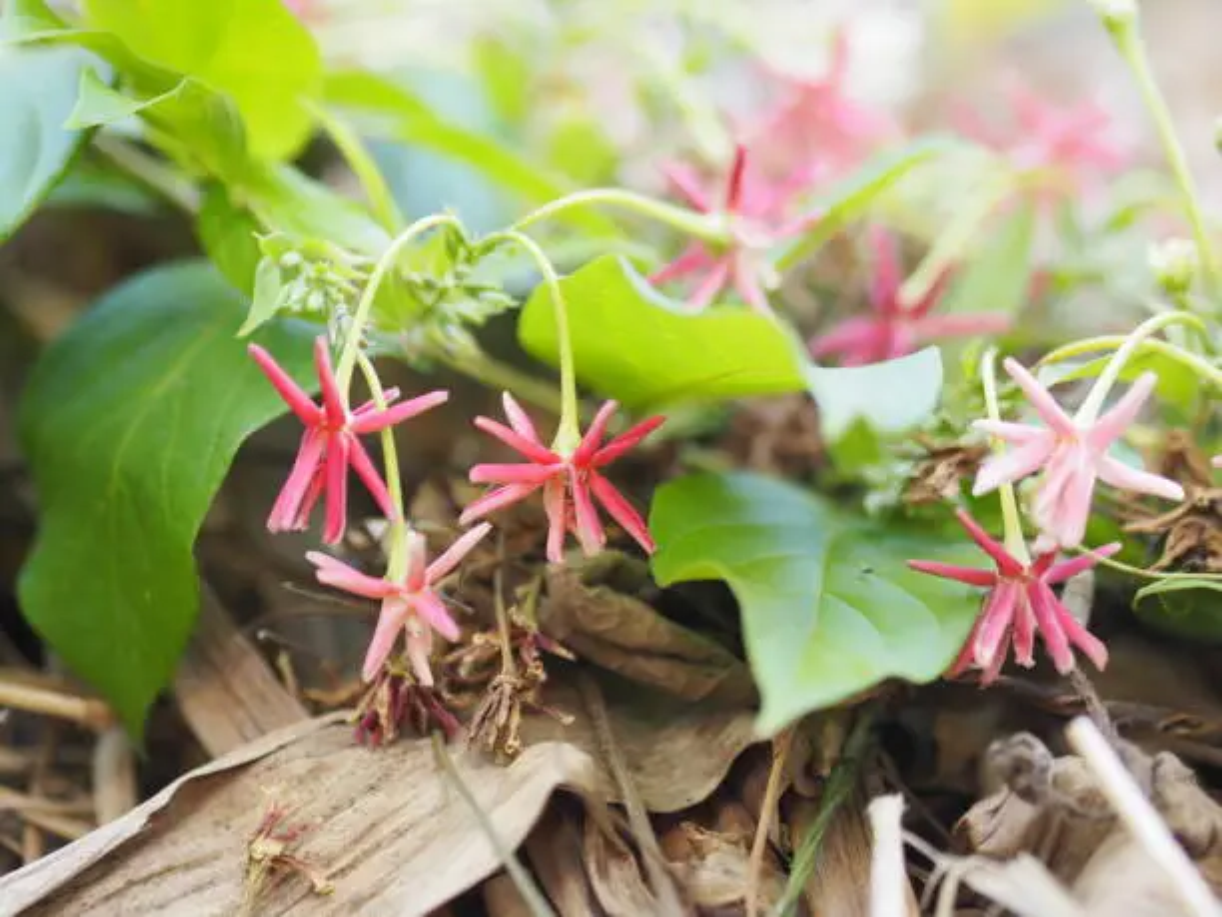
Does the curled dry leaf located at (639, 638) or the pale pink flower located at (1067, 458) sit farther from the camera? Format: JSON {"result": "curled dry leaf"}
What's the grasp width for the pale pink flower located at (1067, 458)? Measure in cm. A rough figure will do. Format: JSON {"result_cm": 3}
